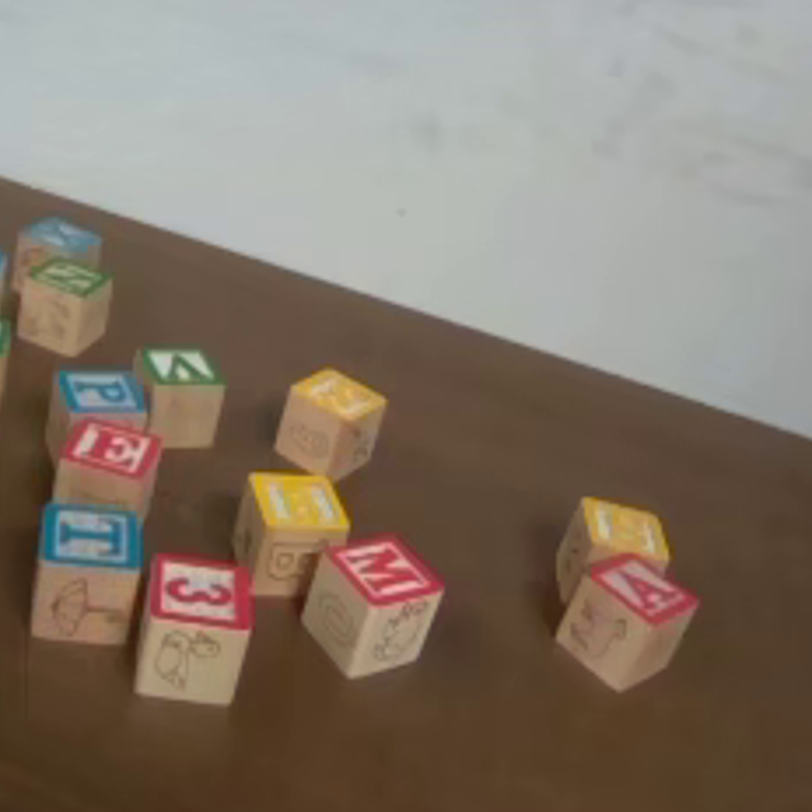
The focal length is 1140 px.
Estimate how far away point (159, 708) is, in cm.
33.6
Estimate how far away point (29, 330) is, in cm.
51.0
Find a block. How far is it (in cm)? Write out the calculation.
Position in the image: (197, 614)
Edges: (186, 697), (202, 562)
Span in the image = sqrt((202 - 186)^2 + (697 - 562)^2) = 136 px
True span ≈ 4.0 cm
Depth = focal length * true span / span in the image = 1140 * 4.0 / 136 = 33.5 cm
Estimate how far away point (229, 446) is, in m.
0.47
